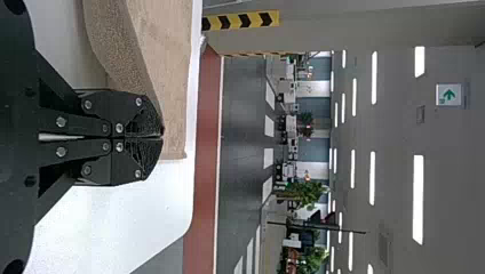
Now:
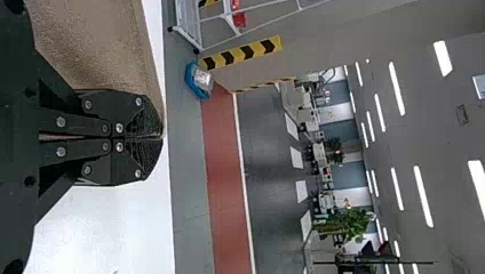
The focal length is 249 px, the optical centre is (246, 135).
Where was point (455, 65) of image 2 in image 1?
[427, 70]
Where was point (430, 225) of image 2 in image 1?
[371, 203]
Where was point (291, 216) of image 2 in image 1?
[255, 179]
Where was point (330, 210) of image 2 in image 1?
[290, 179]
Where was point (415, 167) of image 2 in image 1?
[372, 152]
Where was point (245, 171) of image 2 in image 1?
[221, 134]
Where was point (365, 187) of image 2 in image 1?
[326, 163]
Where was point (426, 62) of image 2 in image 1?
[405, 59]
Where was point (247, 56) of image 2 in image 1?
[244, 25]
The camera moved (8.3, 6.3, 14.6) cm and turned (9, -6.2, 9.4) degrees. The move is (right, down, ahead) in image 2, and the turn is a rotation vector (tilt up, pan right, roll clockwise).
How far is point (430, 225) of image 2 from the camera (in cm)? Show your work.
Same point in image 1: (371, 203)
Lens distortion: small
Corrected for the turn = (371, 203) rotated by (-9, 6.2, -9.4) degrees = (429, 226)
Shift in x = 429 − 430 = -1 px, too small to triangulate
Estimated depth ≈ 503.7 cm
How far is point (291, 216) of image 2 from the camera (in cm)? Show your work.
Same point in image 1: (255, 179)
Lens distortion: small
Corrected for the turn = (255, 179) rotated by (-9, 6.2, -9.4) degrees = (294, 217)
Shift in x = 294 − 291 = 3 px, too small to triangulate
Estimated depth ≈ 520.8 cm
